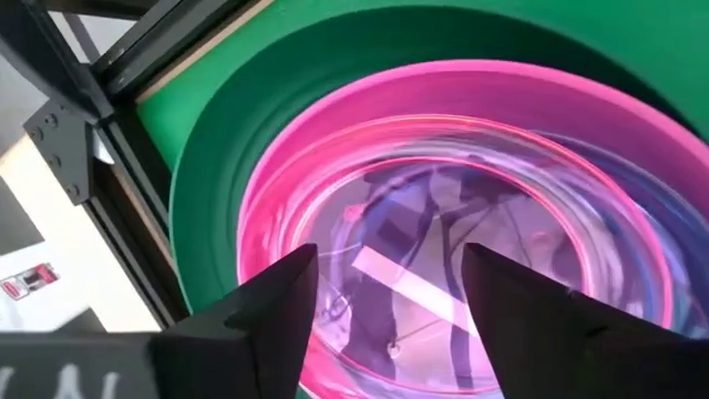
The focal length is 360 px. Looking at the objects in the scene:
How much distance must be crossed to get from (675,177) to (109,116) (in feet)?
0.828

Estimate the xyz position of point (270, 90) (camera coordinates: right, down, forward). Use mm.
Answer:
(-38, -49, 156)

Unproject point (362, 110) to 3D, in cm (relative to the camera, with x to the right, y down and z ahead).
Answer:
(0.2, -3.3, 12.8)

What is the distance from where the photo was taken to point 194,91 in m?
0.196

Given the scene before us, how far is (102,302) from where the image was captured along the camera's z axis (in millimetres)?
312

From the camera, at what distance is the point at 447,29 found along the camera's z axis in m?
0.124

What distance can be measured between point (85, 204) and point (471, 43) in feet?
0.844

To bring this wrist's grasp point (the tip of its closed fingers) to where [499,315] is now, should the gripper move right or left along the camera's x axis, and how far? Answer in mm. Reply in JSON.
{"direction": "right", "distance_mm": 23}

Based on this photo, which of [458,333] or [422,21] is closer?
[422,21]

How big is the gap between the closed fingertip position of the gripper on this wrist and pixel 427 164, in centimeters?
4.9

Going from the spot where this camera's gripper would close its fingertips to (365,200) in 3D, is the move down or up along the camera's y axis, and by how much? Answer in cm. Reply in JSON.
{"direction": "up", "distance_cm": 2.1}

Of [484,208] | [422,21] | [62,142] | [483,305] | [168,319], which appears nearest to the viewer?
[483,305]

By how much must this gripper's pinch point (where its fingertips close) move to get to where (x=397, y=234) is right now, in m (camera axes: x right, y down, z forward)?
(0.007, -0.006, 0.050)

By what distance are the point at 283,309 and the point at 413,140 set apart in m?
0.085

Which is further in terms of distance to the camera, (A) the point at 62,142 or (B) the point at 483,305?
(A) the point at 62,142

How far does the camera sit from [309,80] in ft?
0.500

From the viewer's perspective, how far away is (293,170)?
0.479 feet

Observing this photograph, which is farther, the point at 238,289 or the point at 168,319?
the point at 168,319

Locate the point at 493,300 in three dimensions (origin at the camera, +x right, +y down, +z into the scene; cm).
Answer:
(3.3, 2.4, 8.8)

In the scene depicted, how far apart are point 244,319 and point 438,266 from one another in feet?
0.363

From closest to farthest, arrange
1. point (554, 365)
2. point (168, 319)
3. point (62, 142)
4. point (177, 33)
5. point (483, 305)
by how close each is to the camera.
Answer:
point (554, 365) < point (483, 305) < point (177, 33) < point (62, 142) < point (168, 319)

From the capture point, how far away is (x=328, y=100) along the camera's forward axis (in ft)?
0.404

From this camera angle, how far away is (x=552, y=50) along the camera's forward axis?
120 mm

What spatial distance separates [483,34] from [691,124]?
0.257 feet

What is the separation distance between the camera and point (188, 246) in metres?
0.201

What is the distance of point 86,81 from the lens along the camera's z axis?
0.191 meters

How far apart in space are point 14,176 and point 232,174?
240 mm
